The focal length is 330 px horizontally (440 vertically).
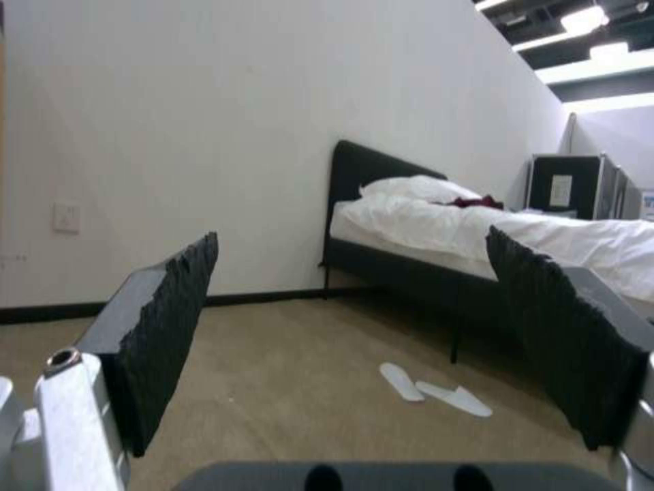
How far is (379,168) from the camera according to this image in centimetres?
245.4

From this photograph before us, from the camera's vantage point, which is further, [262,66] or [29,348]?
[262,66]

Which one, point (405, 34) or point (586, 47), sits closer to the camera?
point (405, 34)

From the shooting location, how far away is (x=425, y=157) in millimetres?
2883

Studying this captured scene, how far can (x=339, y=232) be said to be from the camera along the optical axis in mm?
2145

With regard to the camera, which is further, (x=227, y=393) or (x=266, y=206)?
(x=266, y=206)

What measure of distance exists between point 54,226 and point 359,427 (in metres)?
1.330

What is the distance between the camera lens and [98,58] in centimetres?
136.4

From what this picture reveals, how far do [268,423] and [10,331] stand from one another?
1052 millimetres

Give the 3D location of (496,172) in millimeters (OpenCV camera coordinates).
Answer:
(1942, -634, 3811)

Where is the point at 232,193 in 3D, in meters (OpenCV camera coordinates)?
(-0.522, -0.214, 1.807)

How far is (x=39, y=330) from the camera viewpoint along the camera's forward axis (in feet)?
4.154

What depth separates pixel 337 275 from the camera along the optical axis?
2.354 meters

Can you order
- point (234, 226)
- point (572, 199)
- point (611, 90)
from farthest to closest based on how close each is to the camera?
1. point (611, 90)
2. point (572, 199)
3. point (234, 226)

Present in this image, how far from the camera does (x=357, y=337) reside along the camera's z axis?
5.576 ft

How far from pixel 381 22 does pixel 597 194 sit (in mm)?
3149

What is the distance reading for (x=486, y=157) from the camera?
361.6 centimetres

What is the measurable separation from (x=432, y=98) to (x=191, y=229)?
2.190 metres

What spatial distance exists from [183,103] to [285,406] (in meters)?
1.194

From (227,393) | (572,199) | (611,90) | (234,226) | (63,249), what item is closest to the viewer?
(227,393)

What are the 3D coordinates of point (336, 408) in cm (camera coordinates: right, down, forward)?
(2.7, 39.7, 107.4)

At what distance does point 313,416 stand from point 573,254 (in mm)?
1009

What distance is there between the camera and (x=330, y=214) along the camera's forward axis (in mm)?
2264
